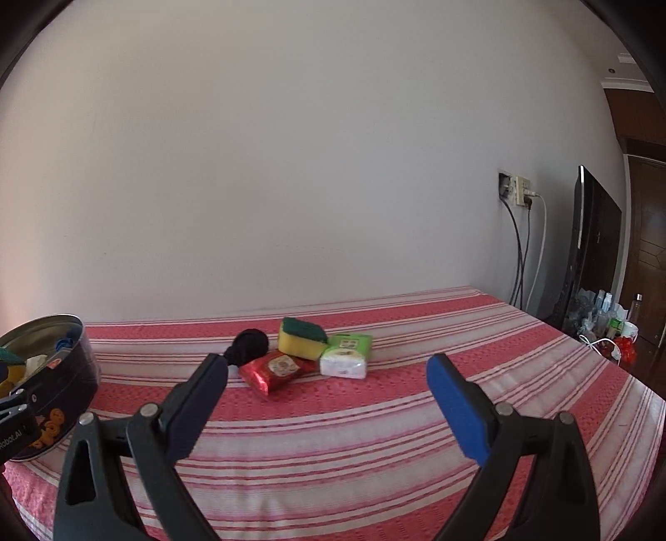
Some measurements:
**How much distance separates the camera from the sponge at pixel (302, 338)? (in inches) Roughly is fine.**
The sponge at pixel (302, 338) sits about 11 inches away.

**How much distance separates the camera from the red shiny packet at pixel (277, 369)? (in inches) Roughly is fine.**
The red shiny packet at pixel (277, 369) sits about 10 inches away.

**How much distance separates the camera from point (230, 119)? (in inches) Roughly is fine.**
Point (230, 119) sits about 13 inches away.

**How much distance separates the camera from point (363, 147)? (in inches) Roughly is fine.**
Point (363, 147) sits about 16 inches away.

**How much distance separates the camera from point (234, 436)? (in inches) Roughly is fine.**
Point (234, 436) sits about 7 inches away.

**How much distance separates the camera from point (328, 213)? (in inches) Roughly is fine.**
Point (328, 213) sits about 17 inches away.

